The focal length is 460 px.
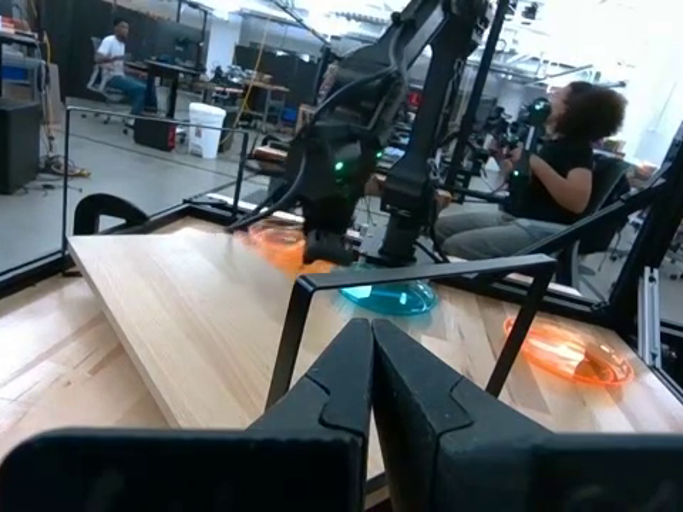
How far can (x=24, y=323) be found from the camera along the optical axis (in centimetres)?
40.5

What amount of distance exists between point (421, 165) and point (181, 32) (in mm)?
4558

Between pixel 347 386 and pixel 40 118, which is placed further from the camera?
pixel 40 118

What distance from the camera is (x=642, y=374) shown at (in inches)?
23.44

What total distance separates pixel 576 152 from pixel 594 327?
4.224 feet

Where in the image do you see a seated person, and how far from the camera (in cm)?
(564,157), 178.4 cm

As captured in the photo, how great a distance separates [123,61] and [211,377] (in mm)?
5023

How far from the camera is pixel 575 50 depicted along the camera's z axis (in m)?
4.044

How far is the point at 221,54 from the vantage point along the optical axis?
4.542 meters

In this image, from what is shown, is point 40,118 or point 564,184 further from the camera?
point 40,118

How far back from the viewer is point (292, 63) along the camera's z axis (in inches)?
177.15

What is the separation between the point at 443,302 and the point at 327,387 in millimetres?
637

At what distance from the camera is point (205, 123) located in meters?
4.630

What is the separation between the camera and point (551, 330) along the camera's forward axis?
0.657m

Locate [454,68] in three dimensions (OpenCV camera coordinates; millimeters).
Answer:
(159, -263, 651)

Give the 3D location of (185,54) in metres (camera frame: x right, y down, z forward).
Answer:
(-1.528, -1.972, 4.476)

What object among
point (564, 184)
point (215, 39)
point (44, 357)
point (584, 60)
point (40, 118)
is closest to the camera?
point (44, 357)

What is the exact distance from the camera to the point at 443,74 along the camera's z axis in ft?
2.145
